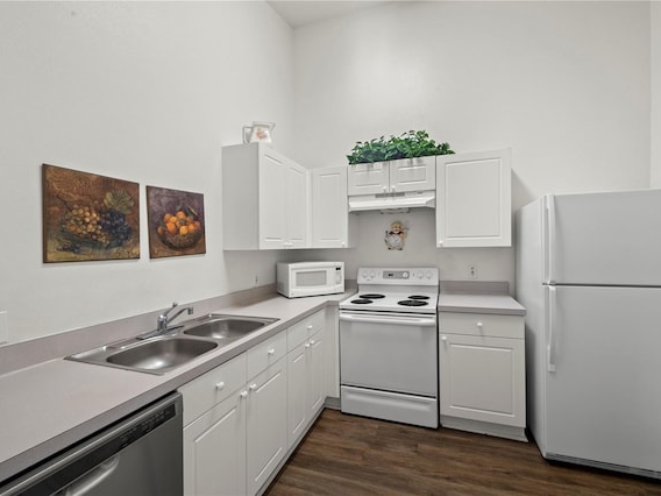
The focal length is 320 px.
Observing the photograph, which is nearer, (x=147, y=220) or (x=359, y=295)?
(x=147, y=220)

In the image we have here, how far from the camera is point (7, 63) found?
126 cm

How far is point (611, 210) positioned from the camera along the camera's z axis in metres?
1.80

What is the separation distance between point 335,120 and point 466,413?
292cm

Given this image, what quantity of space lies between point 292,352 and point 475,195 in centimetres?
184

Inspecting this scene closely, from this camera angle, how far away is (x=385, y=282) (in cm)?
309

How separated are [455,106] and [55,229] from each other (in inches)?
120

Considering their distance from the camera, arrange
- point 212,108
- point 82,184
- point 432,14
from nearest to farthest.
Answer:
point 82,184 → point 212,108 → point 432,14

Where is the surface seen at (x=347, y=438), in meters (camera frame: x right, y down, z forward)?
(0.12, 1.34, 2.28)

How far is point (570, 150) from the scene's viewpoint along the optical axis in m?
2.62

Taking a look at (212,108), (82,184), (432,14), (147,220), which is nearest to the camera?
(82,184)

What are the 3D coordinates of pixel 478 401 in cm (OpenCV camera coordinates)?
(106, 109, 227)

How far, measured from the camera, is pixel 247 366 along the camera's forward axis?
1.61 meters

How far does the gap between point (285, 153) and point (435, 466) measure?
2945 mm

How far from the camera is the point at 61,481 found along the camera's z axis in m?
0.83

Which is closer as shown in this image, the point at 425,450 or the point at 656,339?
the point at 656,339

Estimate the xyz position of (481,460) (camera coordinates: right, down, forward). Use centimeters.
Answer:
(96, 135, 201)

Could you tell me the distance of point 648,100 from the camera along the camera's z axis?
244 cm

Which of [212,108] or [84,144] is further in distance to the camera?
[212,108]

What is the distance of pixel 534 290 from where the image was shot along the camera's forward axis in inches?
85.1

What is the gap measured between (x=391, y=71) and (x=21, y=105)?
2876 mm

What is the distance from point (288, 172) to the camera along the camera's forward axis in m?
2.74

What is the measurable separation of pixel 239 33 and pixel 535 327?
3.16m
